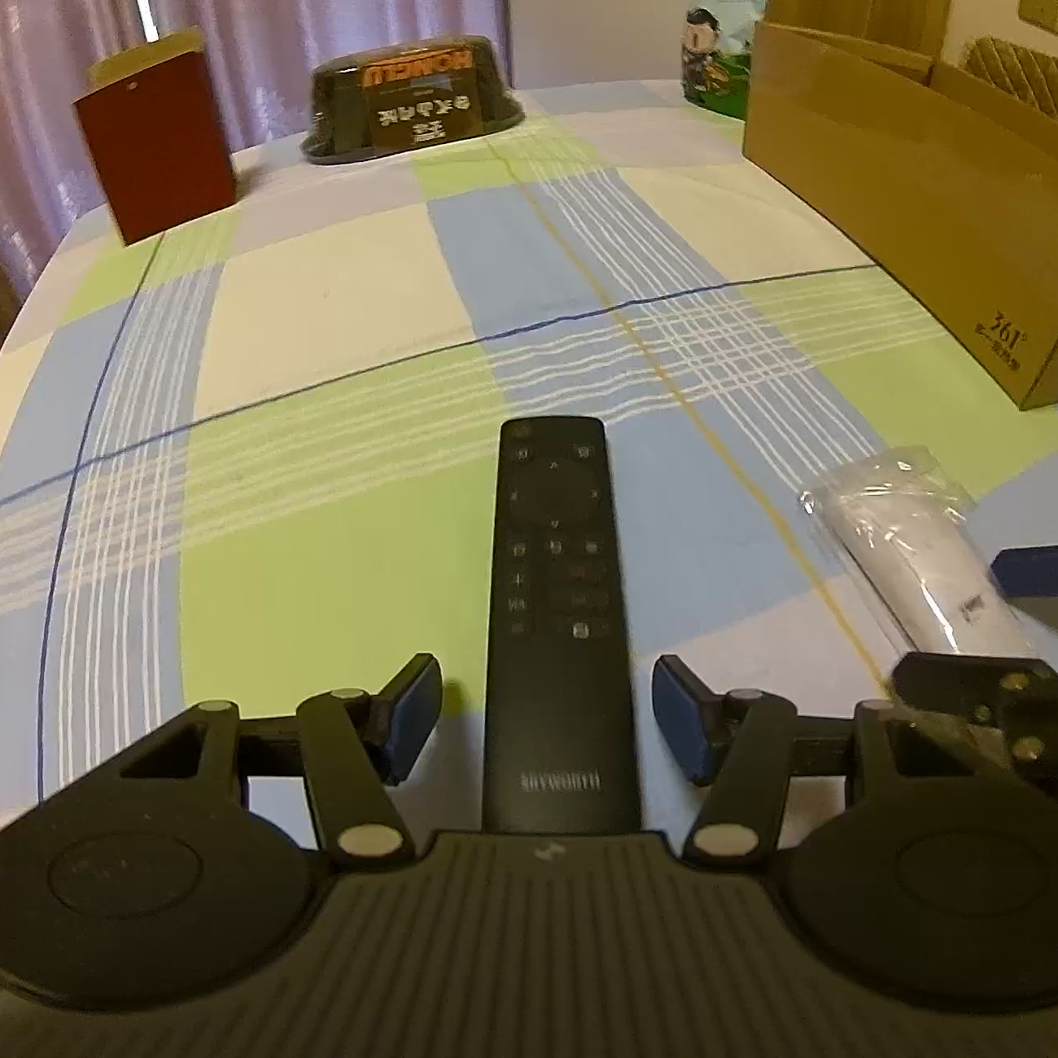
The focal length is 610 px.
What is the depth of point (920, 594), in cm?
18.0
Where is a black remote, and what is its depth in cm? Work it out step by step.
Pixel: (554, 618)
Opposite edges: (489, 625), (627, 625)
Size in the image = 627 - 489 = 138 px
Physical size ~ 3.8 cm
Depth = focal length * physical size / size in the image = 610 * 3.8 / 138 = 16.8 cm
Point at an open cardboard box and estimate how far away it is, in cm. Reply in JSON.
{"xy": [953, 237], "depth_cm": 25.7}
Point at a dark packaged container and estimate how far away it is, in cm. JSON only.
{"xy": [408, 107], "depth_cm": 42.4}
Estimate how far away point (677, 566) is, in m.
0.201
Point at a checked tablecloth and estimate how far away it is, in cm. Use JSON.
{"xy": [336, 343], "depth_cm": 28.2}
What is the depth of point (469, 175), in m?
0.404
